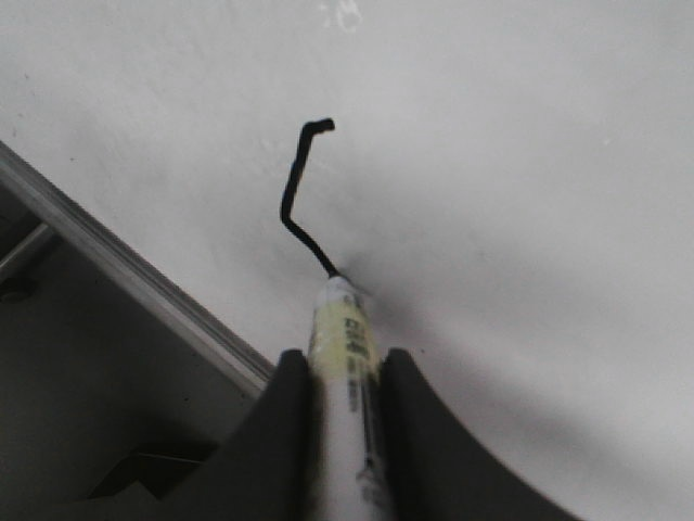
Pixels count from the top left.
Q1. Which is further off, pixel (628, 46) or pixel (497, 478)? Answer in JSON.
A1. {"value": "pixel (628, 46)"}

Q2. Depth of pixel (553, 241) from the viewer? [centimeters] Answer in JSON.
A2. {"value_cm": 14.5}

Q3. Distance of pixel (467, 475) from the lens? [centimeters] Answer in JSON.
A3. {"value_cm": 7.1}

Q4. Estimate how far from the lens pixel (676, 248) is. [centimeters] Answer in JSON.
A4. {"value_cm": 13.1}

